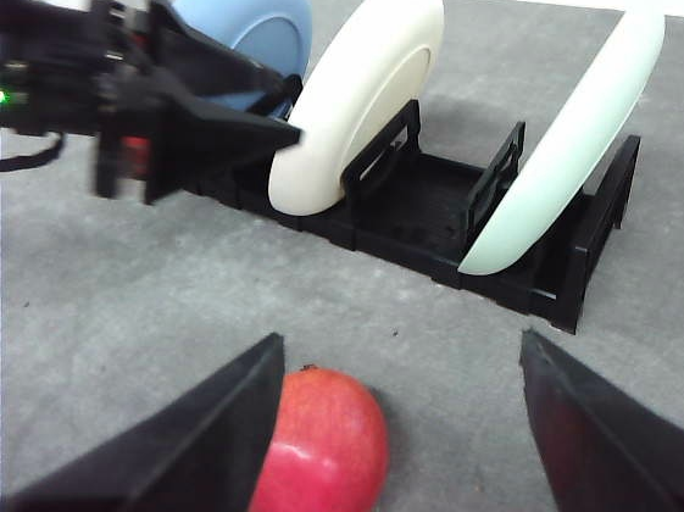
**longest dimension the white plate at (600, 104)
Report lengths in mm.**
160 millimetres

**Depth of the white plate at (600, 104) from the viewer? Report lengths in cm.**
25.3 centimetres

